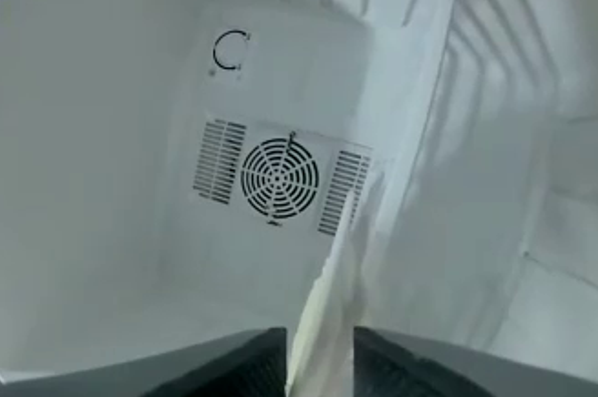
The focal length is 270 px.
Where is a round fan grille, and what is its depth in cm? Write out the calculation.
Position in the image: (279, 172)
Edges: (260, 143), (299, 213)
Apparent span = √((299 − 260)² + (213 − 143)²) = 80 px
True span ≈ 8.0 cm
Depth = focal length × true span / apparent span = 270 × 8.0 / 80 = 27.0 cm
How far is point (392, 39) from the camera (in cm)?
23.5
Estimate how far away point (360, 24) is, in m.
0.23
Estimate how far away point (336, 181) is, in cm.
26.2
